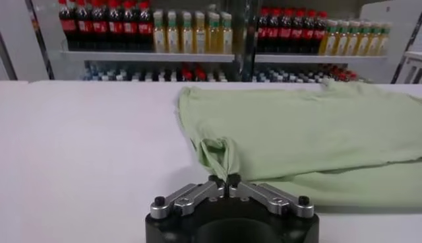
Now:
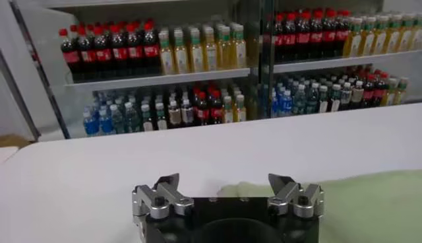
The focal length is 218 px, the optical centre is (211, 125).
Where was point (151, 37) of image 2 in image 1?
[146, 15]
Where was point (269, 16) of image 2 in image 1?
[256, 10]
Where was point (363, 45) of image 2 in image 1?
[337, 46]
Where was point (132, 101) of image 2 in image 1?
[123, 75]
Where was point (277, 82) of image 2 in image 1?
[259, 72]
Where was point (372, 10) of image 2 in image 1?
[351, 17]
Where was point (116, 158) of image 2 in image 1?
[110, 94]
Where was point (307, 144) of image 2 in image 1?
[259, 98]
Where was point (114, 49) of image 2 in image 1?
[110, 23]
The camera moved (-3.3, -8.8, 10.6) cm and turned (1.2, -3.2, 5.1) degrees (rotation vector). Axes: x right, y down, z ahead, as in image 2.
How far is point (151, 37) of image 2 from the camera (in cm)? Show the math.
In image 1: (146, 15)
Lens distortion: small
Without the rotation = (146, 15) rotated by (-1.2, 3.2, -5.1) degrees = (151, 28)
Parallax in y = 28 - 37 = -9 px, too small to triangulate
Depth: about 99.1 cm
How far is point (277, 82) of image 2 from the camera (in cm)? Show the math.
In image 1: (259, 72)
Lens distortion: small
Without the rotation = (259, 72) rotated by (-1.2, 3.2, -5.1) degrees = (267, 72)
Parallax in x = 267 - 277 = -10 px
Pixels from centre = 267 - 211 = 56 px
Depth = (focal length * move right - pixels from centre * move ahead) / parallax = (218 * (-3.3) - 56 * 10.6) / (-10) = (-719.4 - 593.6) / (-10) = -1313 / (-10) = 131.3 cm
